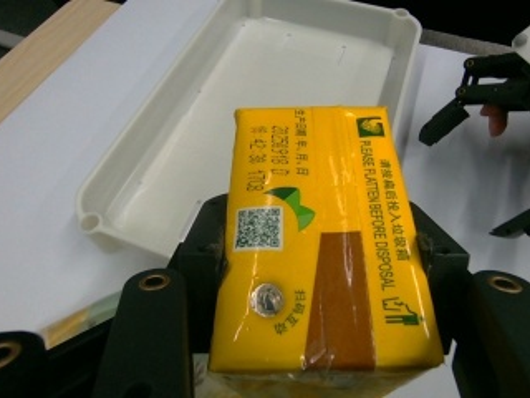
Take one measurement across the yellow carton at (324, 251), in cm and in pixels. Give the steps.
True size ~ 4.1 cm
Opposite edges: (227, 251), (418, 251)
Size in the image = 418 - 227 = 191 px
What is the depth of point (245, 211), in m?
0.082
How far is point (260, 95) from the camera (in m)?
0.360
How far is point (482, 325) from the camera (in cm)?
6.3
